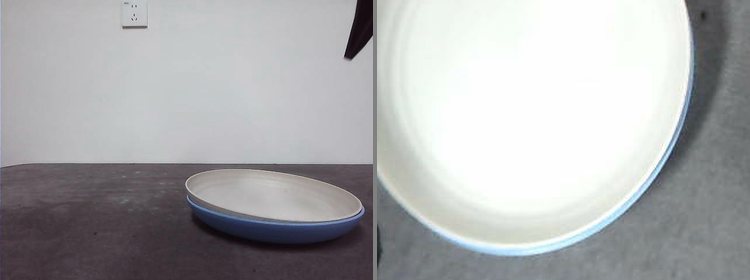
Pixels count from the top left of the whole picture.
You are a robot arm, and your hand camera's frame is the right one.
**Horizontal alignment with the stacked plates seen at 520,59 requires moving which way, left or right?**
left

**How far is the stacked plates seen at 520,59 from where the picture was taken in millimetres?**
309 mm

